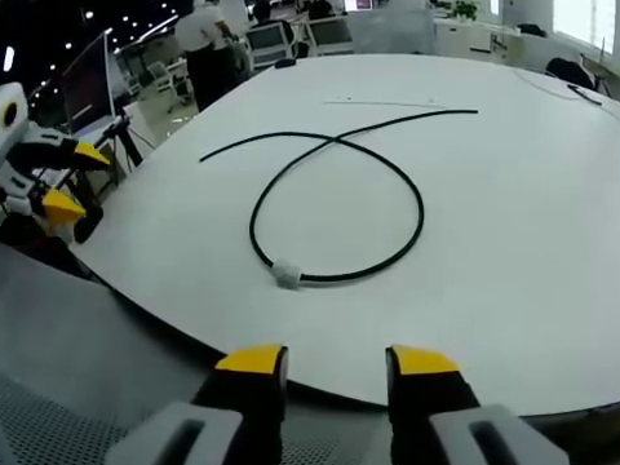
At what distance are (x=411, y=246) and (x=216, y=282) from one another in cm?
22.4

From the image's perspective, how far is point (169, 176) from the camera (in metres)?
0.52

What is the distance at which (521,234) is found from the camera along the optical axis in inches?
9.83

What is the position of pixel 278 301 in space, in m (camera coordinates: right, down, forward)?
(-0.033, 0.070, 0.270)

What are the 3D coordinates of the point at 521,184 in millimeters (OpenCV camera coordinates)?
(302, -71, 302)

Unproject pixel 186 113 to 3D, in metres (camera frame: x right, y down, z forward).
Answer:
(-1.857, -1.720, 3.440)

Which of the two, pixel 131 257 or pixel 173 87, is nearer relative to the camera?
pixel 131 257

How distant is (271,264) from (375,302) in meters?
0.12

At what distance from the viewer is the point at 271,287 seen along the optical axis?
0.28m

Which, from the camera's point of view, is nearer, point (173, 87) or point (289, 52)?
point (289, 52)

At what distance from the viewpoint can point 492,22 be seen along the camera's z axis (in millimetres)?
2910

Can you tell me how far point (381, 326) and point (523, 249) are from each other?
0.19 meters

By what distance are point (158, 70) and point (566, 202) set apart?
488.8 centimetres

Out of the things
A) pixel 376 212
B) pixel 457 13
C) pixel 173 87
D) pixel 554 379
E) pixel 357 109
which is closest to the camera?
pixel 554 379

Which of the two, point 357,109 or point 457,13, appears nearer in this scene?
point 357,109

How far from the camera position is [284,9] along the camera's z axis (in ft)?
7.44

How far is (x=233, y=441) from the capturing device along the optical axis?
1.94 inches

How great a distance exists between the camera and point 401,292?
246mm

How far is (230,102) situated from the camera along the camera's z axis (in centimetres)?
78.7

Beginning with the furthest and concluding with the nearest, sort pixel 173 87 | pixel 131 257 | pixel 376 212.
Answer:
1. pixel 173 87
2. pixel 131 257
3. pixel 376 212

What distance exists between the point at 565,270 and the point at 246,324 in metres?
0.35

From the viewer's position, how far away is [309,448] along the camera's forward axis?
16.7 centimetres

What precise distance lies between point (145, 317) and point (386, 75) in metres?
0.83
